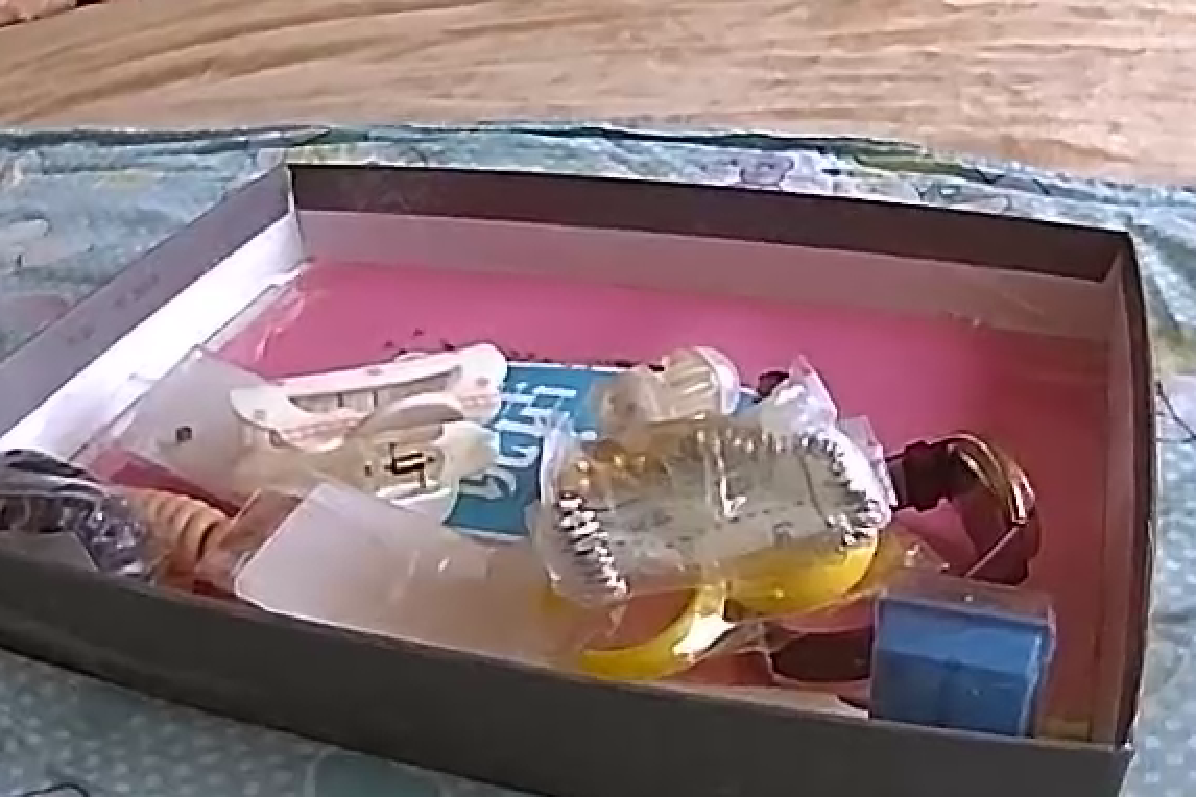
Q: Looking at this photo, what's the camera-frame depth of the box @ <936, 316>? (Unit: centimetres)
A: 39.7 cm
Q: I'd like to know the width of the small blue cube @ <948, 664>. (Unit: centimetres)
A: 3.1 cm
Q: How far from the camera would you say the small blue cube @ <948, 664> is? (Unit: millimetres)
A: 212 mm
